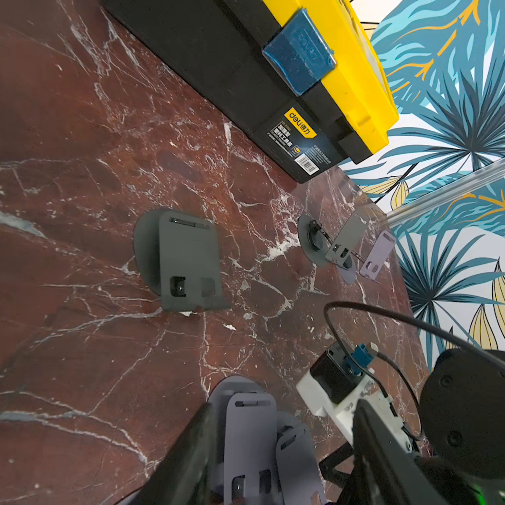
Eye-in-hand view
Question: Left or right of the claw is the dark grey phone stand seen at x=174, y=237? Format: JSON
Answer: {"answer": "left"}

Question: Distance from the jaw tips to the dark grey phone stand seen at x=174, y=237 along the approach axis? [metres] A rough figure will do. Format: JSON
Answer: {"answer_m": 0.16}

